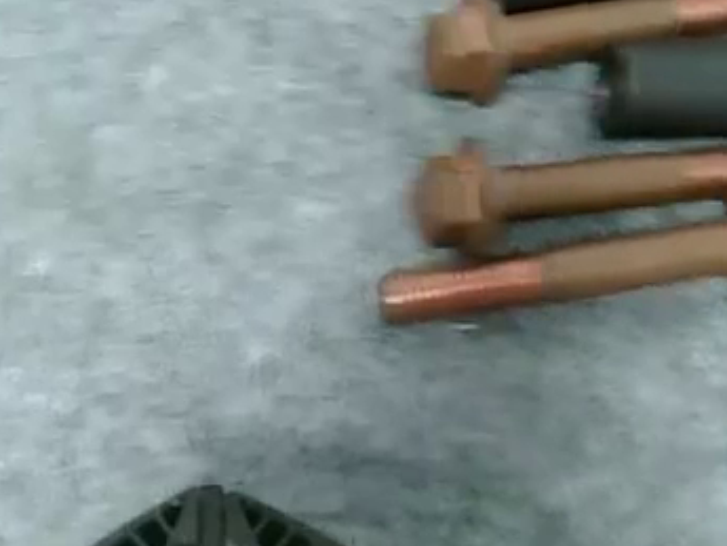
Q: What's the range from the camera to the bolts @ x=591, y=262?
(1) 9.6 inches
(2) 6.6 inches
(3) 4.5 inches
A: (2) 6.6 inches
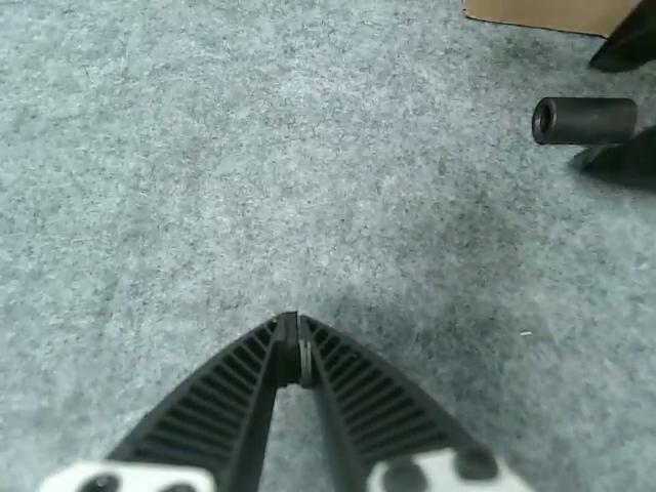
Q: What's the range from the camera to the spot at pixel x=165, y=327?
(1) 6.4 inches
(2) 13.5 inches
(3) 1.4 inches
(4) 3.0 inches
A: (1) 6.4 inches
